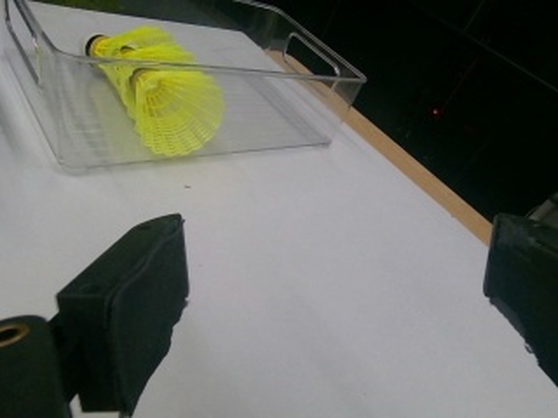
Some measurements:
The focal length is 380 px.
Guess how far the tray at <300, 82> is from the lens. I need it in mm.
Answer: 298
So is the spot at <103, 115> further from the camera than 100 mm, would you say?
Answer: yes
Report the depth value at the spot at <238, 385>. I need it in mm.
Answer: 183
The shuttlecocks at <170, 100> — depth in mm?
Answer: 246
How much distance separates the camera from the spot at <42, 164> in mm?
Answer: 242
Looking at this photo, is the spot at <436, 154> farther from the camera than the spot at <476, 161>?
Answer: yes
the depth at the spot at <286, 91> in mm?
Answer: 298
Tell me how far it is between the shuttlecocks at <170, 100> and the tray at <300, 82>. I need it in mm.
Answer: 106
